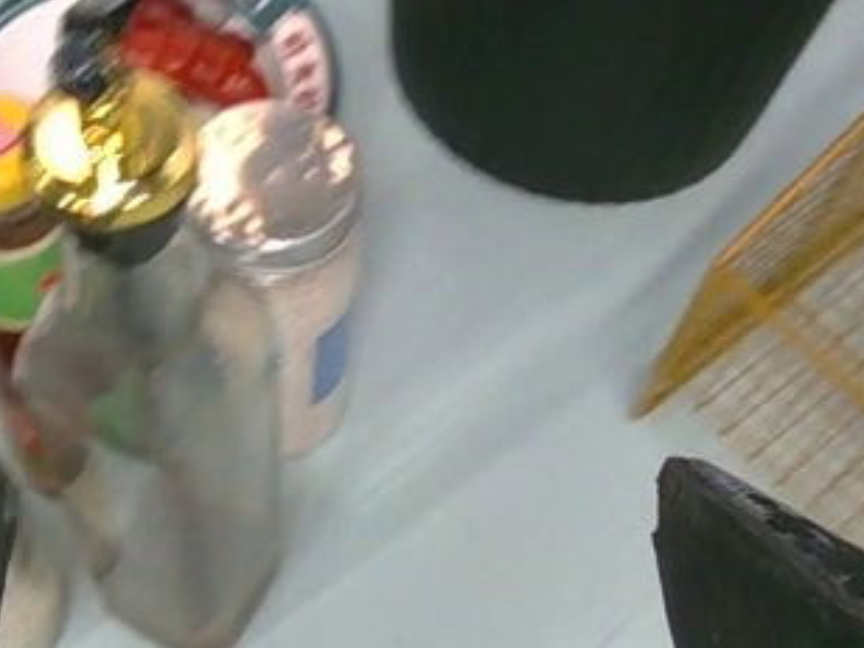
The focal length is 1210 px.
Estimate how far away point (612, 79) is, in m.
0.473
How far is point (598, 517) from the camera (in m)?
0.476
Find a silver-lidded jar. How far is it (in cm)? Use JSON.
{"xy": [276, 194], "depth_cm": 36.4}
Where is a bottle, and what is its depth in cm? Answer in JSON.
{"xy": [144, 357], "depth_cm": 27.2}
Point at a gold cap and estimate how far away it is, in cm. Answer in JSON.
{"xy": [110, 141], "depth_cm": 22.1}
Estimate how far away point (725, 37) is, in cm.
45.3
